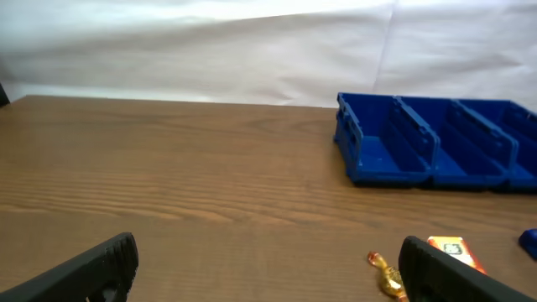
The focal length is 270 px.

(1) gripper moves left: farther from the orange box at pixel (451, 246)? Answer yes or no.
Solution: Yes.
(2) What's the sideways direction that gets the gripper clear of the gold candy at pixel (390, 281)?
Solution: left
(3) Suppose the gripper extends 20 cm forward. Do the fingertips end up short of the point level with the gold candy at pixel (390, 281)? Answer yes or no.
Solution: No.
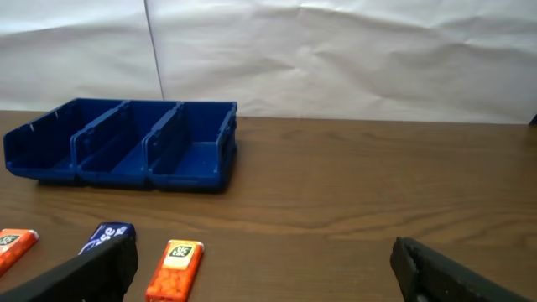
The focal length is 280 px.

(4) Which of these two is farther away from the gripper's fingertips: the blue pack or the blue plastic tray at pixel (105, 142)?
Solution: blue plastic tray
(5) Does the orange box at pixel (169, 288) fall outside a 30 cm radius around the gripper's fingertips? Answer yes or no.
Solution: No.
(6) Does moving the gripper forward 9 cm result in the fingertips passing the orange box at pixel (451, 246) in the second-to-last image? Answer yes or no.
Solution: No.
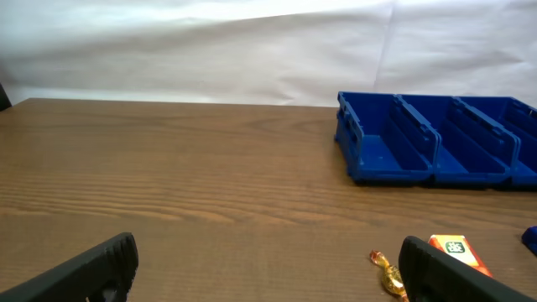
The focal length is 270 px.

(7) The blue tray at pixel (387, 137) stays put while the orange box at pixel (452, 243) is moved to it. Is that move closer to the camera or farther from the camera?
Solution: farther
